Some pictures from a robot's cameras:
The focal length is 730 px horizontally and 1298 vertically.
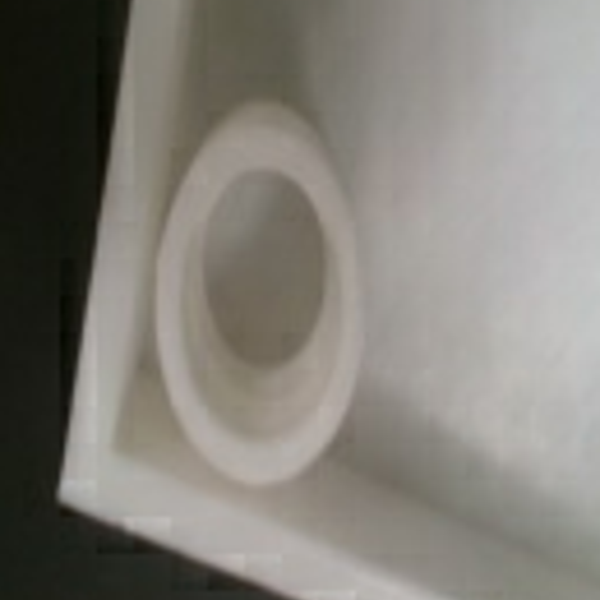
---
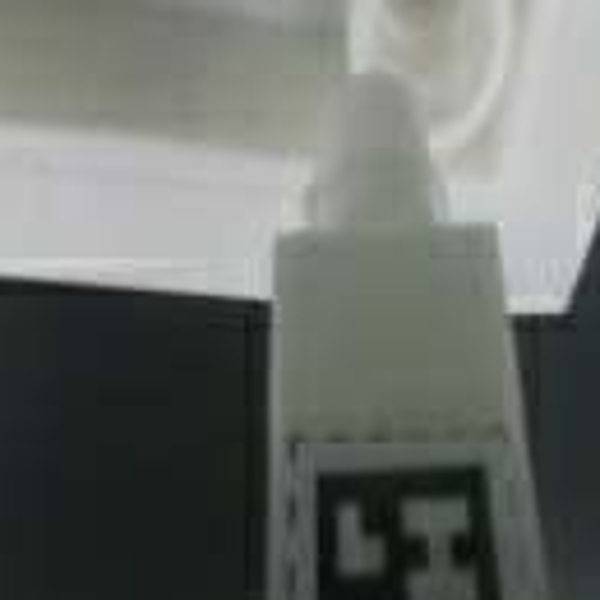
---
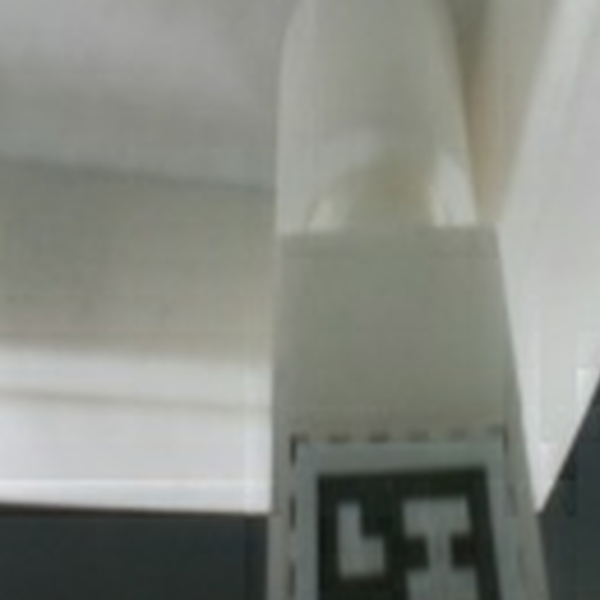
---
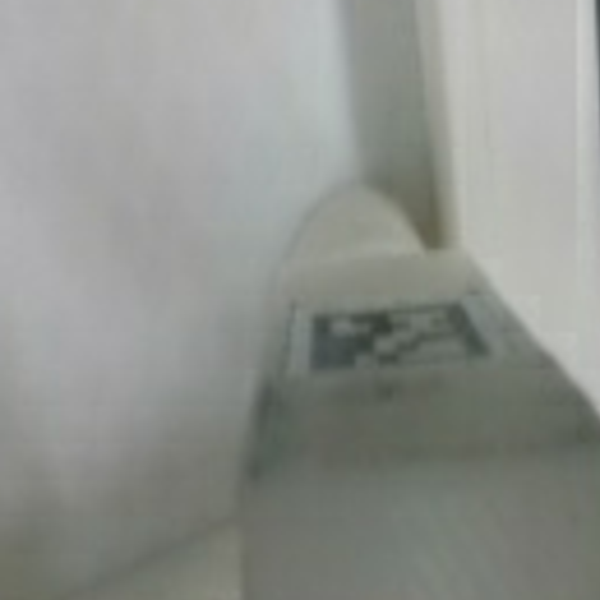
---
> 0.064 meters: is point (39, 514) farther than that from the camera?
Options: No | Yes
Yes
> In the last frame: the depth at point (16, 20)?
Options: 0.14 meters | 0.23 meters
0.14 meters
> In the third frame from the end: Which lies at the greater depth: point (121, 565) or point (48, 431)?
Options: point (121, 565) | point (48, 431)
point (121, 565)
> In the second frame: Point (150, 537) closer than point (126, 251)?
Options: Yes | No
No
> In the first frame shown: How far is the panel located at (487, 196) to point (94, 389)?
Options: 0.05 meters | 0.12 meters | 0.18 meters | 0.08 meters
0.08 meters
